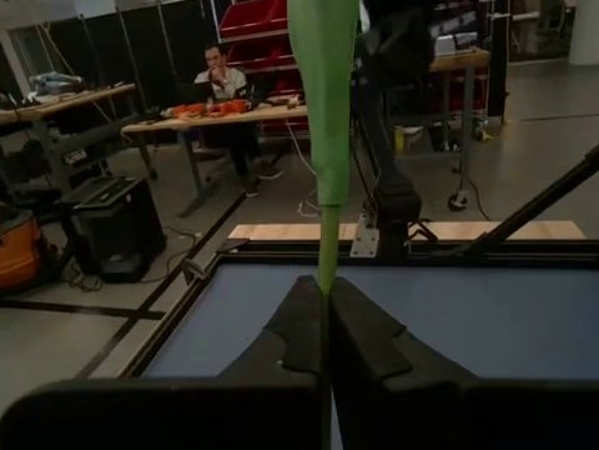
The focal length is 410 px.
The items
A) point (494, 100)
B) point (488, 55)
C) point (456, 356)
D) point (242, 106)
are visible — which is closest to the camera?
point (456, 356)

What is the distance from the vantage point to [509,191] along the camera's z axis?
9.333 feet

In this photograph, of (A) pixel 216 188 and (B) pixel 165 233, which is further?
(A) pixel 216 188

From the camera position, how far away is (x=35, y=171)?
11.738 feet

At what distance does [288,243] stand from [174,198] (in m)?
3.046

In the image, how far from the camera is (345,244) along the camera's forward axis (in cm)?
85.2

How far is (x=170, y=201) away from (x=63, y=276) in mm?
1196

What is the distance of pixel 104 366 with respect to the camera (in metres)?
1.863

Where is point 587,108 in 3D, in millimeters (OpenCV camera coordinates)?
(2999, -1217, 4242)

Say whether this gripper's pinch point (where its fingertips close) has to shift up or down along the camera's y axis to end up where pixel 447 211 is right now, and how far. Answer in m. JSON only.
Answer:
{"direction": "up", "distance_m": 0.107}

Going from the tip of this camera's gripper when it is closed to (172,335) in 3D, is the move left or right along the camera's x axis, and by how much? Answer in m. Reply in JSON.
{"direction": "left", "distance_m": 0.224}

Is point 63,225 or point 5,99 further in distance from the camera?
point 5,99

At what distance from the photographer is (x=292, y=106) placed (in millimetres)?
2879

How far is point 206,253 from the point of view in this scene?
107.23 inches

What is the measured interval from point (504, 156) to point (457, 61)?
1441mm

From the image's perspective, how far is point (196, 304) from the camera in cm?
75.1

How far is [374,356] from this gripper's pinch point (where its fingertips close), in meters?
0.044

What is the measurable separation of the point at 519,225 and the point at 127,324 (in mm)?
2002

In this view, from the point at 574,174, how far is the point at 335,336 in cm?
69.4

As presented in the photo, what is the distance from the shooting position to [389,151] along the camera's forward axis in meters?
0.768

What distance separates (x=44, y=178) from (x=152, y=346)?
3682 millimetres

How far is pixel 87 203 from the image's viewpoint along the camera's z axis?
2.373m

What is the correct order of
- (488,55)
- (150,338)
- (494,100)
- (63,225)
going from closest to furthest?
1. (150,338)
2. (488,55)
3. (63,225)
4. (494,100)

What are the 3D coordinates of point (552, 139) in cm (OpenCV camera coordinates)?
(225.7, -76.4, 363.4)

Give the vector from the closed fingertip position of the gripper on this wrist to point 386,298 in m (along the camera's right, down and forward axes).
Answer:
(0.140, 0.105, 0.585)

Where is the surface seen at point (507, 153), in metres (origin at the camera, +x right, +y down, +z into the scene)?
(1.794, -0.620, 3.515)

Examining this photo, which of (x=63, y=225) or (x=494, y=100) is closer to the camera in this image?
(x=63, y=225)
